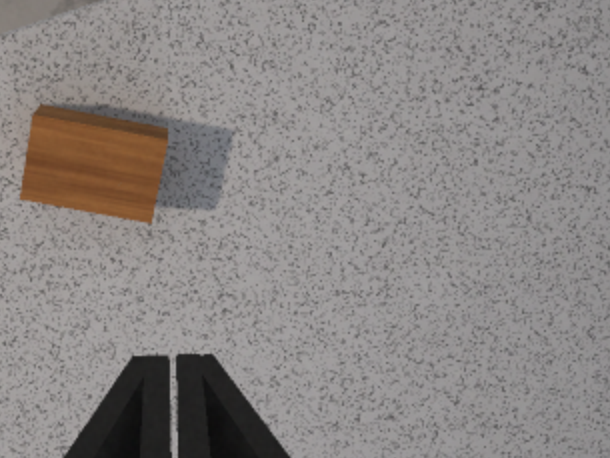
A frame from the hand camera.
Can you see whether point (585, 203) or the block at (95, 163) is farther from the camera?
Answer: point (585, 203)
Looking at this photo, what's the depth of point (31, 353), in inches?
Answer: 13.7
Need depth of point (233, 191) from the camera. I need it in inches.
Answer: 13.4
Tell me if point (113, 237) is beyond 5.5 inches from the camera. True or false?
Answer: True.
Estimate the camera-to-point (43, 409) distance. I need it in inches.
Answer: 14.1
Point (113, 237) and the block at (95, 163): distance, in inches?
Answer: 1.6
